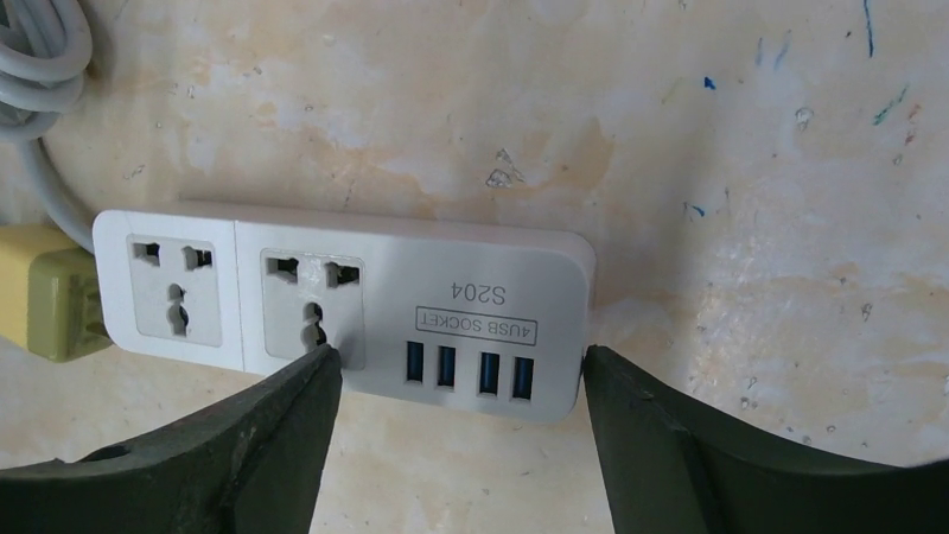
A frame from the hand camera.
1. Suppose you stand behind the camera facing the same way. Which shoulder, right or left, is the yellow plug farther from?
right
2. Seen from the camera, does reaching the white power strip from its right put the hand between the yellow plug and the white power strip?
no
